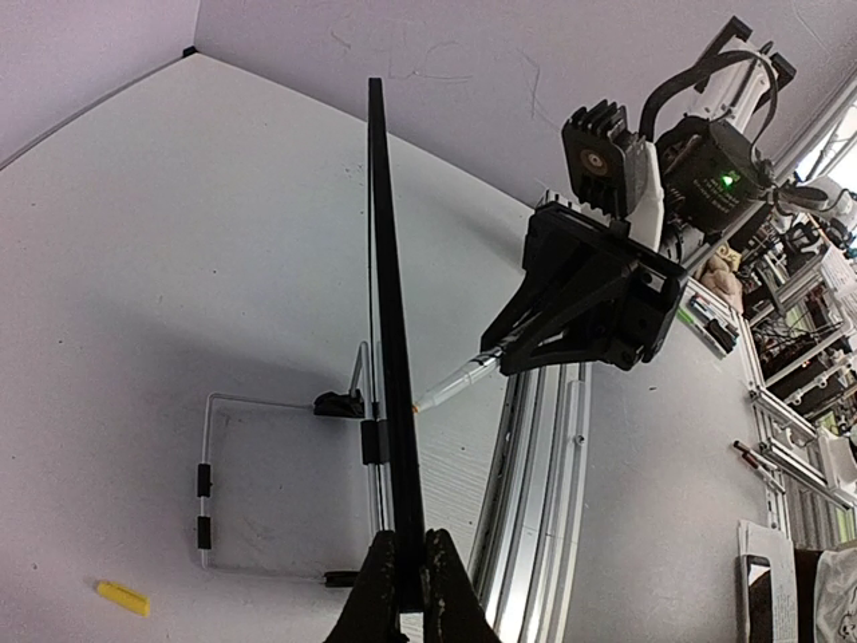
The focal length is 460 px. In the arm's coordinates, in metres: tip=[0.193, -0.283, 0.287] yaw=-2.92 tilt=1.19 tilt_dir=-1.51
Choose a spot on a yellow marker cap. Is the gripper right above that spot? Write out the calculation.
Yellow marker cap: at (114, 592)
Where the gripper would land: (285, 603)
Error right in the image ≈ -0.133 m
Error up in the image ≈ -0.020 m (measured in the arm's xy plane; from this camera angle, the point appears above the landing spot)
Image right, in the arm's axes = (cos(yaw), sin(yaw)) = (cos(-2.92), sin(-2.92)) = (-0.976, -0.220)
Image up, in the arm's axes = (-sin(yaw), cos(yaw)) = (0.220, -0.976)
Move = error right · image right + error up · image up = -0.133 · (-0.976, -0.220) + (-0.020) · (0.220, -0.976) = (0.125, 0.049) m
Target = tip + move = (0.193, -0.283) + (0.125, 0.049) = (0.318, -0.234) m
Length of the move = √(0.125² + 0.049²) = 0.134 m
Lined up (within 0.02 m)? 0.134 ≥ 0.02, so no
